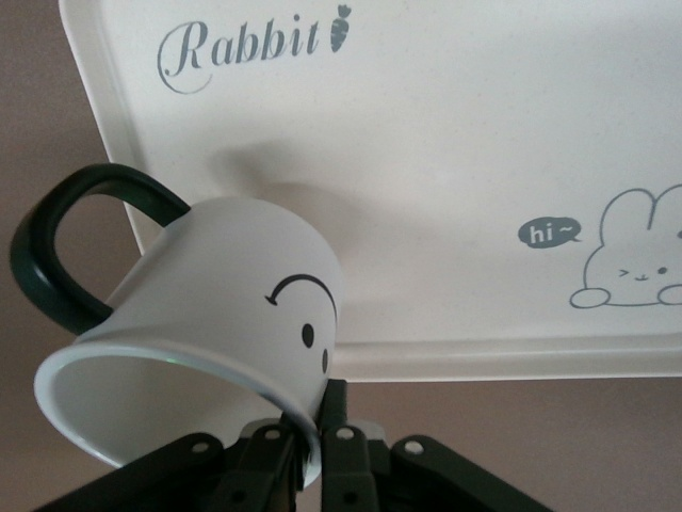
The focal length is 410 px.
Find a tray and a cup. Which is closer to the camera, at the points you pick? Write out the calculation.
Tray: pixel (480, 152), depth ≈ 18.3 cm
Cup: pixel (211, 340), depth ≈ 11.5 cm
Compare the depths: 11.5 < 18.3
Answer: cup
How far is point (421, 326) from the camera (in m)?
0.23
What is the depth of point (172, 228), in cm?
15.6
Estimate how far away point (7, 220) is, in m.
0.23
